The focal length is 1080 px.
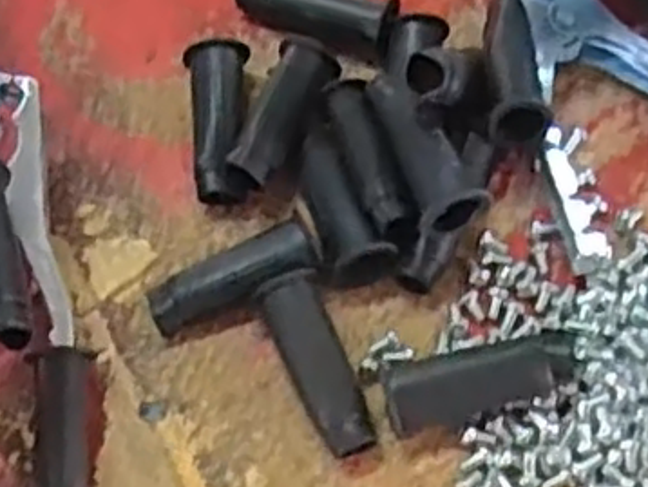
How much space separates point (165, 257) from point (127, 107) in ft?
0.22

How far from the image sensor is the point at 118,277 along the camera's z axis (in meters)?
0.38

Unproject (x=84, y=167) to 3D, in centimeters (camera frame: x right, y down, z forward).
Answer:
(-9.1, -2.9, 40.1)

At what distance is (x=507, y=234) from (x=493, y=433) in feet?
0.24

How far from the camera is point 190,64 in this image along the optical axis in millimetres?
405

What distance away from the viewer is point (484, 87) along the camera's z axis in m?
0.38

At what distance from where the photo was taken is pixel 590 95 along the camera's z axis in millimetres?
417

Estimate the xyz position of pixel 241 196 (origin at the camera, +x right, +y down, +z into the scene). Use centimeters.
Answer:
(-3.0, -1.7, 39.0)

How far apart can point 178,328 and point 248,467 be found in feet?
0.17

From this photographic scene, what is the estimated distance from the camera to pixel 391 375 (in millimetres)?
347

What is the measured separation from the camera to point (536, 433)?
1.151 feet

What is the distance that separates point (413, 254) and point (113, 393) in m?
0.11

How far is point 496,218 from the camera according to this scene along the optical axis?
392 millimetres

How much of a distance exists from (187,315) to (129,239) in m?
0.04

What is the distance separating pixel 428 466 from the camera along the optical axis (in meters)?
0.35

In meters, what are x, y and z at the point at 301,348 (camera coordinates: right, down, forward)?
(-0.008, 0.035, 0.356)

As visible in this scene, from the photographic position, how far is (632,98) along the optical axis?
418mm
